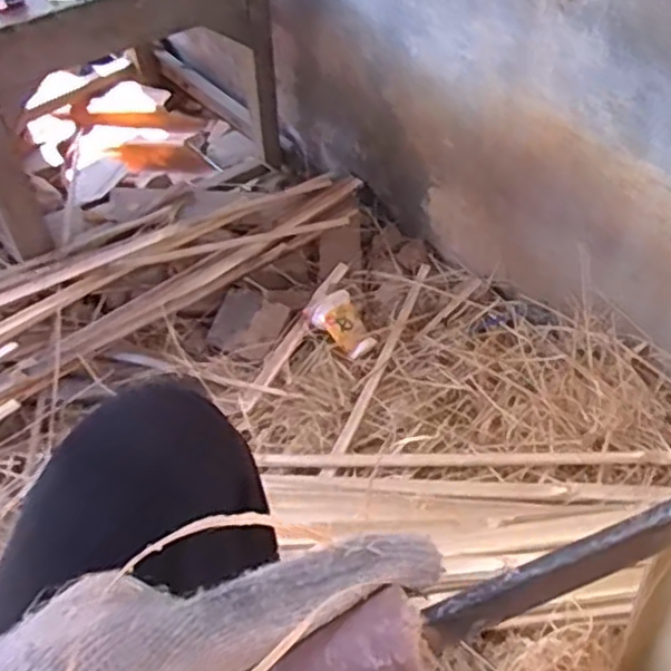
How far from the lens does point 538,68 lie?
823 mm

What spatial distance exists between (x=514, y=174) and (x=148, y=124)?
2.522ft

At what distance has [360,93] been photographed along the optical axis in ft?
3.781

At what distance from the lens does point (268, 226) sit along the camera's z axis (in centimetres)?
123.3

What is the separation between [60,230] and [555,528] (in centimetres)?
92.5

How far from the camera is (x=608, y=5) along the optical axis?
0.697 metres

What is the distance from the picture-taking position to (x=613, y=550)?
0.202 metres

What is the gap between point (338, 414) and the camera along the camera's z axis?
40.66 inches

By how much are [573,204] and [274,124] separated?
597 mm

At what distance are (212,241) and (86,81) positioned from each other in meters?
0.550

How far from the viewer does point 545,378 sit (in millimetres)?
1008

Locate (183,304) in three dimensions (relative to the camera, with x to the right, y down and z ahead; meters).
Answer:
(-0.214, -0.051, 1.147)

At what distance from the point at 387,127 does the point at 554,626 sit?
773mm

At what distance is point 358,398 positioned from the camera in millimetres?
1045

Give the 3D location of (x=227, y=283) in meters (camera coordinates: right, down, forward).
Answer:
(-0.153, -0.083, 1.158)

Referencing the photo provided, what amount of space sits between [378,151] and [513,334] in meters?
0.406

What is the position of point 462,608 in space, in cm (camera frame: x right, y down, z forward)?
(3.5, 7.2, 20.2)

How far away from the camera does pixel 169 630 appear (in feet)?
0.666
